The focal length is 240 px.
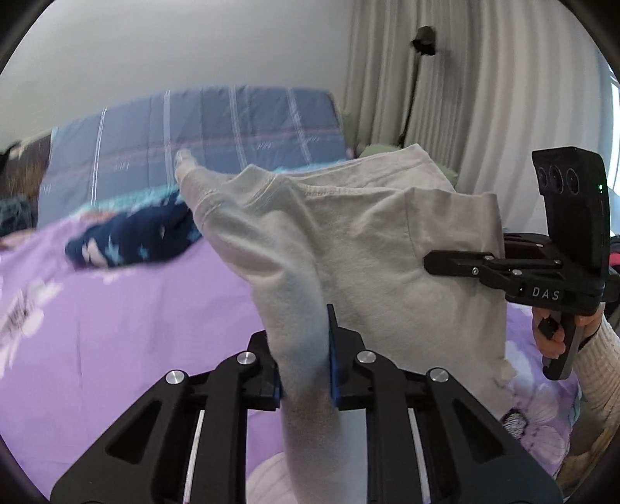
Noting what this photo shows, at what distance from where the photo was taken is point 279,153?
3.303 ft

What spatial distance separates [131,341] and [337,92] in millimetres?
1706

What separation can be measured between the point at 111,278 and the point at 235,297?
0.228 metres

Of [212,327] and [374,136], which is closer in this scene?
[212,327]

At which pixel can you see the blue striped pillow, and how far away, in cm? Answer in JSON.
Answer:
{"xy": [217, 128], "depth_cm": 87.0}

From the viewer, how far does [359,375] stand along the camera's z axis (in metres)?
0.069

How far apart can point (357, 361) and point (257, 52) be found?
4.807ft

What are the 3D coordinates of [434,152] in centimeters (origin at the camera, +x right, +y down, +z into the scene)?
(65.5, -51.4, 103.5)

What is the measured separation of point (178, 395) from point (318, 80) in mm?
1652

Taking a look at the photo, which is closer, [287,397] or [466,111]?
[287,397]

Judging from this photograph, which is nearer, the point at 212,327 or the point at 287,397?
the point at 287,397

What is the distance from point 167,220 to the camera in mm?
334

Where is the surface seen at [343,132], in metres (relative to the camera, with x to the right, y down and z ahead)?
(0.196, -0.658, 1.202)

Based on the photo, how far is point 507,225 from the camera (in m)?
0.825

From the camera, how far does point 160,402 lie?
0.050m

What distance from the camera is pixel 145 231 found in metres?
0.307

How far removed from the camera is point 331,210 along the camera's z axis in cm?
15.7

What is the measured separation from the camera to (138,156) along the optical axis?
2.251 feet

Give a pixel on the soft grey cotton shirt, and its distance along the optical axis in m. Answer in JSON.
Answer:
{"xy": [349, 248], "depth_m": 0.145}
